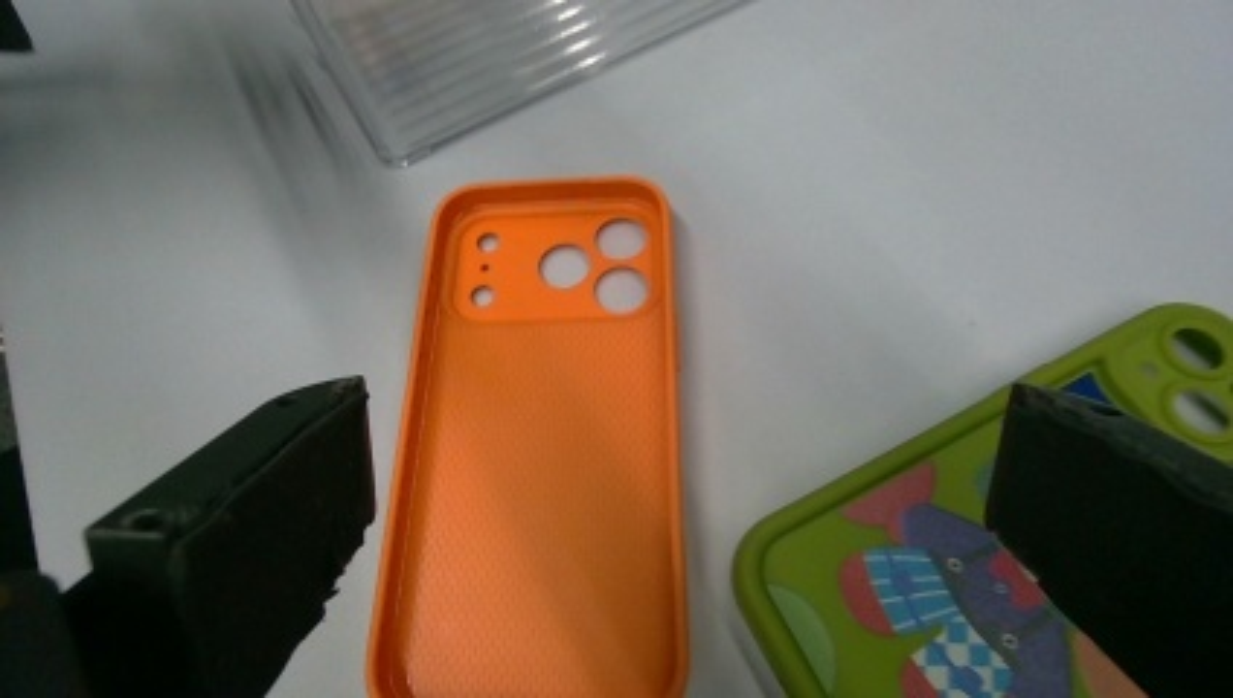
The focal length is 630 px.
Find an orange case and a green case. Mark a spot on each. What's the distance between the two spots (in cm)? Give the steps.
Orange case: pixel (533, 583), depth ≈ 16.2 cm
Green case: pixel (879, 609), depth ≈ 14.3 cm
Difference across the image ≈ 8.1 cm
Depth difference = 16.2 − 14.3 = 1.9 cm
Total distance = √(difference across the image² + depth difference²) = √(8.1² + 1.9²) = 8.3 cm
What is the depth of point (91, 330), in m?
0.21
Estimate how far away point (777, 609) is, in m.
0.14
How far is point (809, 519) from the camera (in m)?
0.15
